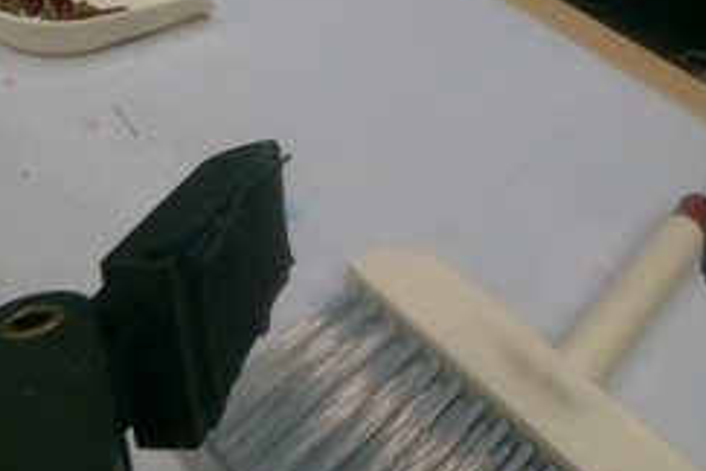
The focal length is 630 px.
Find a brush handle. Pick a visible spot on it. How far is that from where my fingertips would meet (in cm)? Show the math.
Where the fingertips would meet: pixel (496, 199), depth ≈ 11.2 cm
Brush handle: pixel (611, 321), depth ≈ 23.8 cm
Ahead = object depth - fingertip depth = 23.8 - 11.2 = 12.6 cm
Right of the fingertips ≈ 5.3 cm
Down from the fingertips ≈ 5.3 cm
Straight-line distance = sqrt(ahead^2 + right^2 + down^2) = sqrt(12.6^2 + 5.3^2 + 5.3^2) = 14.7 cm
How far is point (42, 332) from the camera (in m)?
0.062
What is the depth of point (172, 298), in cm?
6.5
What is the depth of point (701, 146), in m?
0.391
